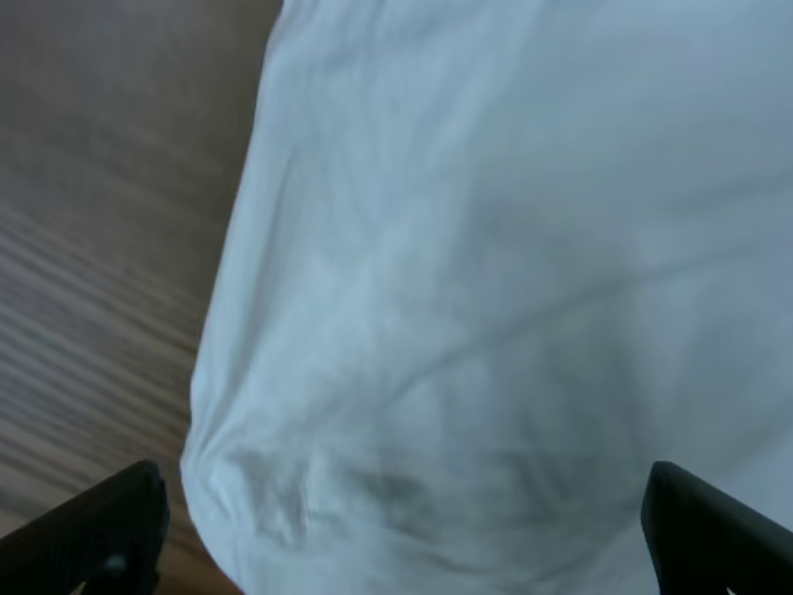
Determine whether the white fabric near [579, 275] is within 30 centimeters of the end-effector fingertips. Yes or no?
yes
